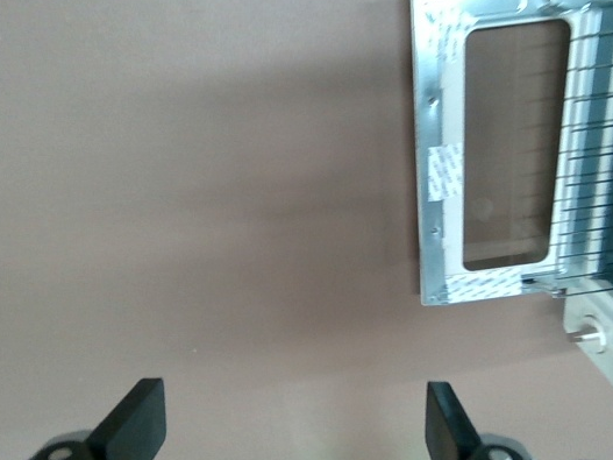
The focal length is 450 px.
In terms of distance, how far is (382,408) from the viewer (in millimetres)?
555

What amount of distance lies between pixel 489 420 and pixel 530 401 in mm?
60

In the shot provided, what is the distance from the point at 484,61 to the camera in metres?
0.390

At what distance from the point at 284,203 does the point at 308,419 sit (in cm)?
28.9

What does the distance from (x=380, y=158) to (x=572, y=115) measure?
0.564 ft

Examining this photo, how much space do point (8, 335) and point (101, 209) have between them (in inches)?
7.29

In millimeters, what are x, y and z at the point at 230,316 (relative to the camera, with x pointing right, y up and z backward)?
(-81, -92, -487)

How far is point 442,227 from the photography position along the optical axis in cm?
42.1

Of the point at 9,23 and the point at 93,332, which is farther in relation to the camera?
the point at 93,332

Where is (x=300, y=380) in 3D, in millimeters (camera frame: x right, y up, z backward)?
(-6, -177, -530)

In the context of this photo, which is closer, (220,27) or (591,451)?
(220,27)

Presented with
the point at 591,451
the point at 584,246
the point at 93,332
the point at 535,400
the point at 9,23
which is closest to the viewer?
the point at 9,23

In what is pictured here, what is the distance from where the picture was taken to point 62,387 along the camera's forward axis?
51.6 cm

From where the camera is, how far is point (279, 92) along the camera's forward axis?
1.291 feet

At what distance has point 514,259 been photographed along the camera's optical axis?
47.0 centimetres

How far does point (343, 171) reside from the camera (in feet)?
1.399

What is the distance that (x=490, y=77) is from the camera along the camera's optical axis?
39.6cm

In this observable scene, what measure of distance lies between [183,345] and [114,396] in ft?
0.361

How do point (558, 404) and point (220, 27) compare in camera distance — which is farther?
point (558, 404)

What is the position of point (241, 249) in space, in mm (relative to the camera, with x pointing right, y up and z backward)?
(-65, -20, -456)

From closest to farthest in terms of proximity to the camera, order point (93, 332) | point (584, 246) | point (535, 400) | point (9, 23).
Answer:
point (9, 23)
point (584, 246)
point (93, 332)
point (535, 400)

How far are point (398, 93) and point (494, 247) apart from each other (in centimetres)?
19.8

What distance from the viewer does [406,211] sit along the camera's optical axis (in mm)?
447
